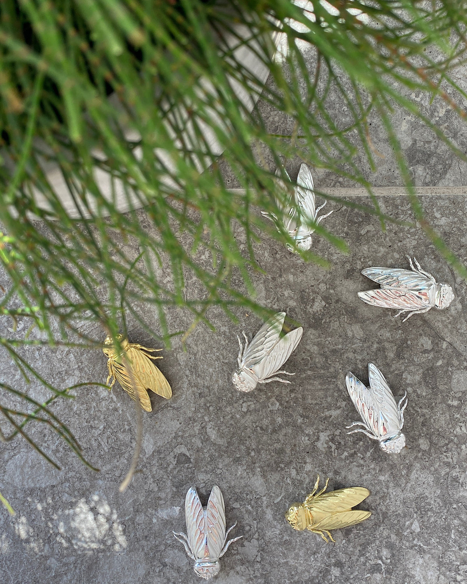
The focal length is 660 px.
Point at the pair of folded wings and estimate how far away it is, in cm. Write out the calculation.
Position in the image: (397, 288)
Opposite edges: (358, 292), (429, 292)
Apparent size = 429 - 358 = 71 px
Physical size ≈ 4.8 cm
Distance from the camera = focal length × physical size / apparent size = 660 × 4.8 / 71 = 44.6 cm
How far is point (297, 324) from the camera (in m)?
0.46
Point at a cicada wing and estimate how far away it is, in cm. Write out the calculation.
Position in the image: (383, 403)
Opposite edges: (372, 363), (393, 435)
Apparent size = √((393 - 372)² + (435 - 363)²) = 75 px
Physical size ≈ 5.0 cm
Distance from the camera = focal length × physical size / apparent size = 660 × 5.0 / 75 = 44.0 cm
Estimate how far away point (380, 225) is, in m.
0.46
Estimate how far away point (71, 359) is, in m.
0.47
